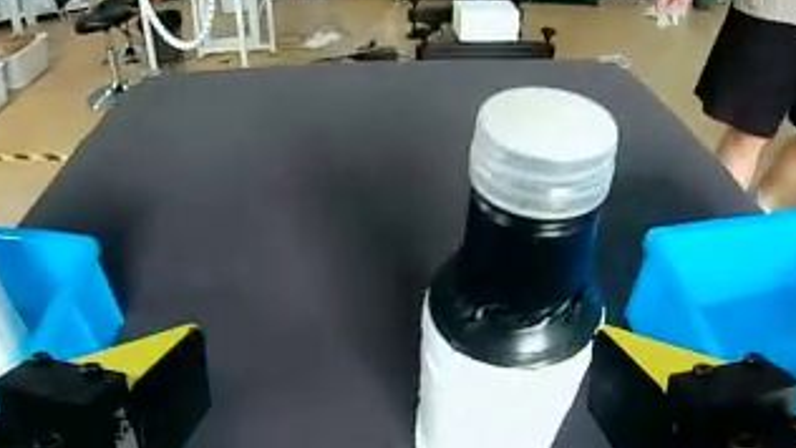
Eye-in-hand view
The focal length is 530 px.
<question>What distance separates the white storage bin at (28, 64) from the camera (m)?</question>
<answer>I'd estimate 2.536 m.</answer>
